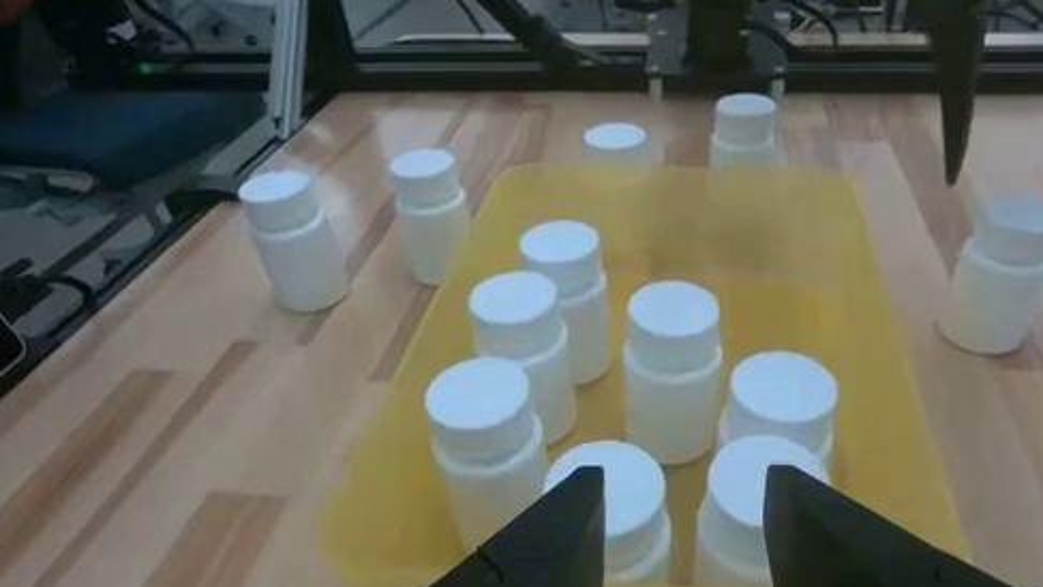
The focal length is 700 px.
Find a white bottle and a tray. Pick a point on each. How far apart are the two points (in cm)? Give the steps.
White bottle: pixel (290, 230), depth ≈ 36.6 cm
Tray: pixel (748, 230), depth ≈ 38.8 cm
Difference across the image ≈ 24.5 cm
Depth difference = 38.8 - 36.6 = 2.2 cm
Distance = sqrt(difference across the image^2 + depth difference^2) = sqrt(24.5^2 + 2.2^2) = 24.6 cm
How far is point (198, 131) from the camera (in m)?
1.53
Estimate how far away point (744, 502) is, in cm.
19.7
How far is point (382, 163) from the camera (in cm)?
54.3
